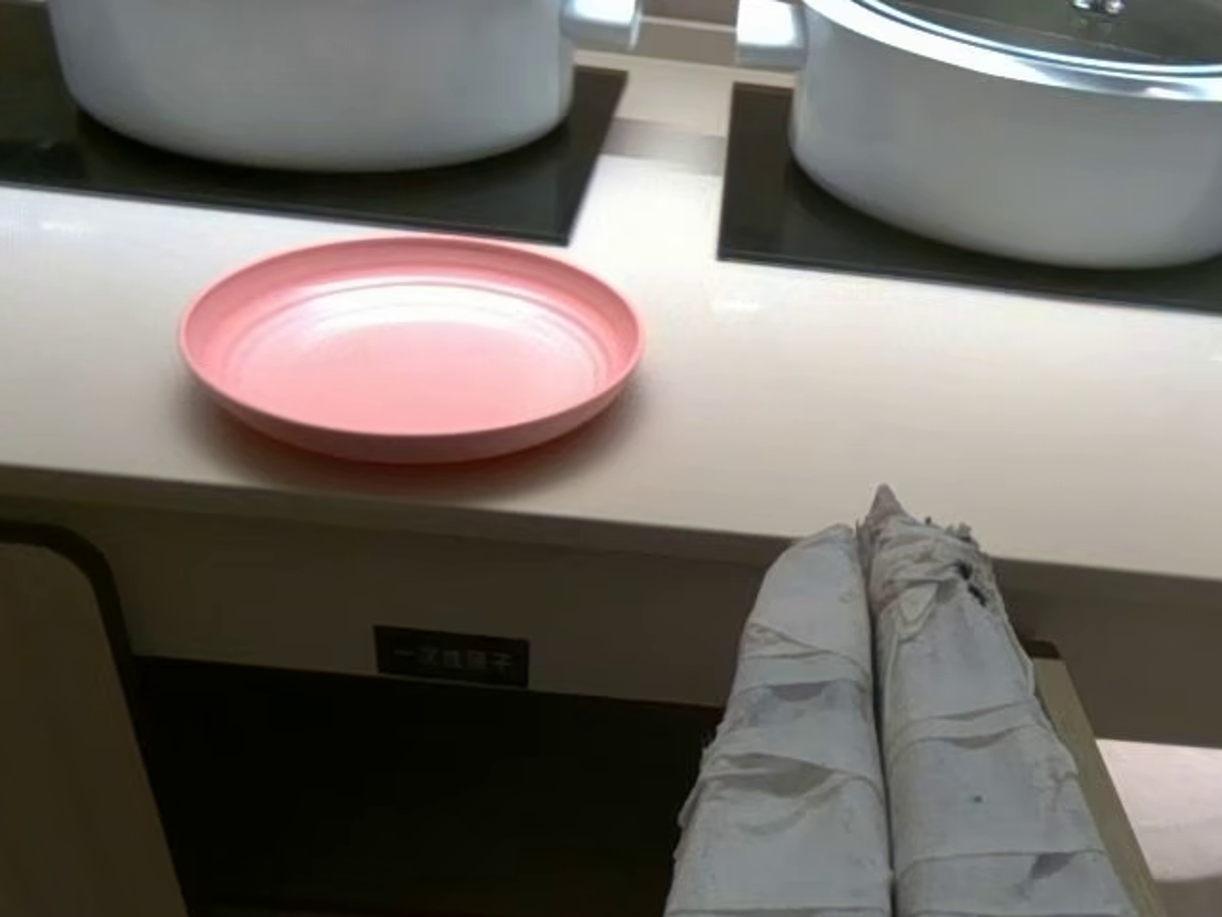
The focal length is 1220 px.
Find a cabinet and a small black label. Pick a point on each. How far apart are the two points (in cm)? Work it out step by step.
Cabinet: pixel (435, 830), depth ≈ 84.7 cm
Small black label: pixel (450, 658), depth ≈ 52.8 cm
Gap across the image ≈ 15.9 cm
Depth gap = 84.7 - 52.8 = 31.9 cm
Total distance = √(gap across the image² + depth gap²) = √(15.9² + 31.9²) = 35.6 cm
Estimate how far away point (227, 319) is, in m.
0.529
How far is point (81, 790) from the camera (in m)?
0.561
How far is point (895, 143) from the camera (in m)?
0.693
